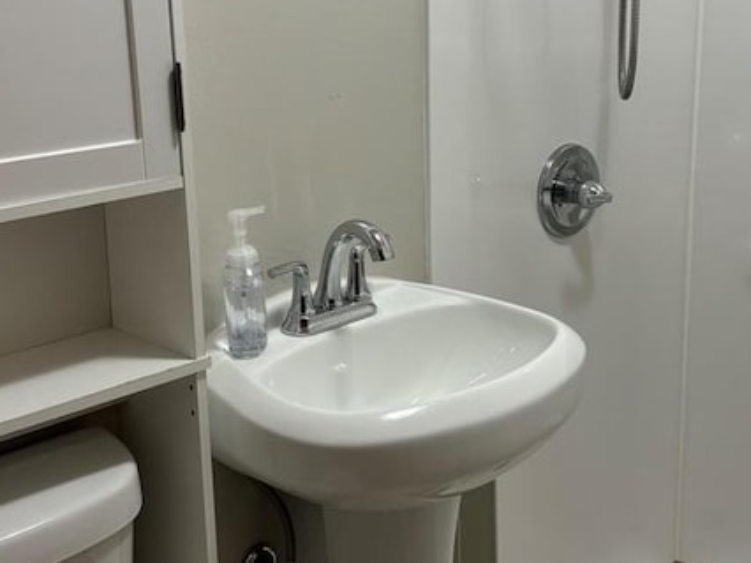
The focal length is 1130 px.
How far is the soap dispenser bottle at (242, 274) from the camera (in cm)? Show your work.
Edge pixels: (242, 208), (247, 360)
Physical size ≈ 19.3 cm
Size in pixels = √((247 − 242)² + (360 − 208)²) = 152 px
Distance from the camera = focal length × physical size ÷ size in pixels = 1130 × 19.3 ÷ 152 = 143.5 cm
